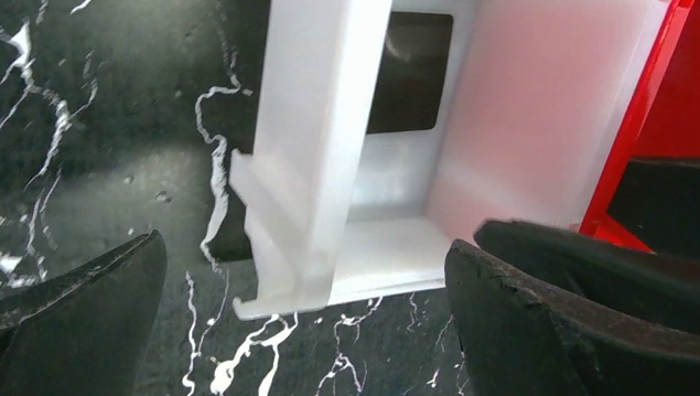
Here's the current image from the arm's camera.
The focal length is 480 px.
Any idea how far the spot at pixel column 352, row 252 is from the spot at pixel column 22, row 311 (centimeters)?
They're about 15.7 centimeters apart.
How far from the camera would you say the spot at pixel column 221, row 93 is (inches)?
7.1 inches.
